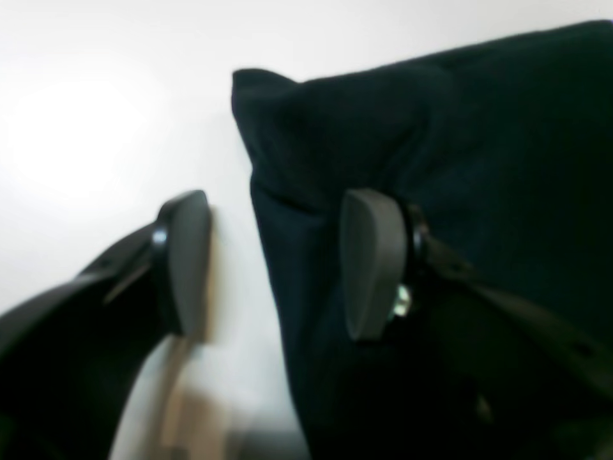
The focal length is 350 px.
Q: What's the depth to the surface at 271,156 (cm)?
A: 11.7
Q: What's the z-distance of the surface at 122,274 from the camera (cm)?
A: 7.5
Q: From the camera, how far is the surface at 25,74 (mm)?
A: 124
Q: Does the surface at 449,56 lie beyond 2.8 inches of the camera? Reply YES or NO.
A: YES
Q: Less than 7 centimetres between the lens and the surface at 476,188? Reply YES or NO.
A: NO
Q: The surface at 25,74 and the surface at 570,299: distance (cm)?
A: 21.8
